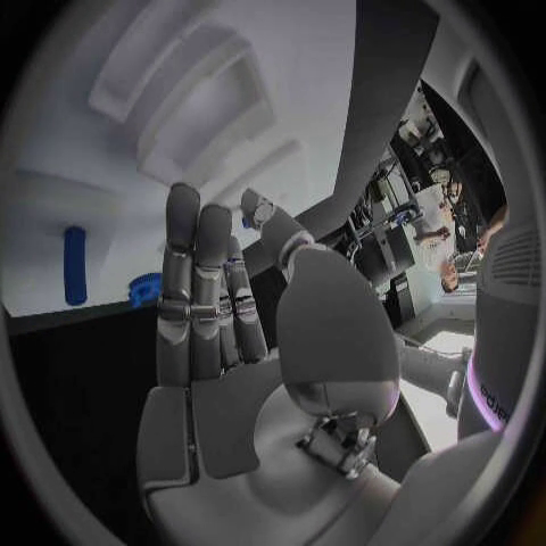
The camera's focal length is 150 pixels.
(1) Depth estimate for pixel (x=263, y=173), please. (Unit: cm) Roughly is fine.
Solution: Roughly 13 cm from the viewpoint.
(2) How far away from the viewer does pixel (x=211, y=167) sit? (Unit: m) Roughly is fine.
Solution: It's roughly 0.10 m from the lens.
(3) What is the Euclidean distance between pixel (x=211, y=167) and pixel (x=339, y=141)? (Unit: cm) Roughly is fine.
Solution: 13 cm or so.
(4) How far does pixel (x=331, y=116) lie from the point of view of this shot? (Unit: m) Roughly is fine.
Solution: It's roughly 0.10 m from the lens.
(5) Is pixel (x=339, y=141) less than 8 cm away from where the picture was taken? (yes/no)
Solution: No
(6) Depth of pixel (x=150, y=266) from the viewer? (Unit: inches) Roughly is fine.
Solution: About 7 in.
